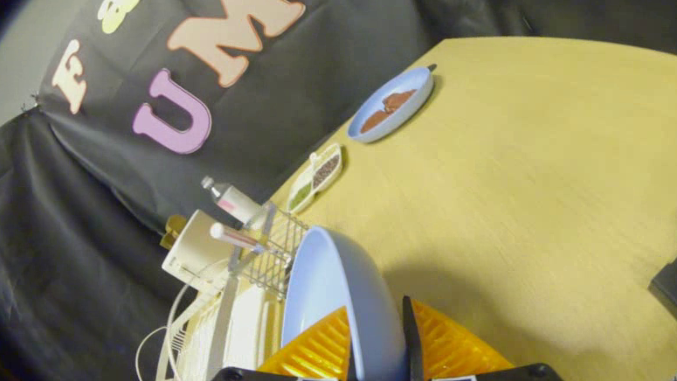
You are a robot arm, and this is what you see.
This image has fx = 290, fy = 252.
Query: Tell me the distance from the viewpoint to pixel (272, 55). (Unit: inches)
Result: The depth is 30.1 in.
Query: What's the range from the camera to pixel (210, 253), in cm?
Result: 63.3 cm from the camera.
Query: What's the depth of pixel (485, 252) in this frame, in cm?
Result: It's 17.9 cm away.
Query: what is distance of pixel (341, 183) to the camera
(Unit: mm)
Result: The depth is 512 mm.
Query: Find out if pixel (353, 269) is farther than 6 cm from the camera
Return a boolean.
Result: True
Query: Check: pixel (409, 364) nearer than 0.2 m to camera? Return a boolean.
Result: True
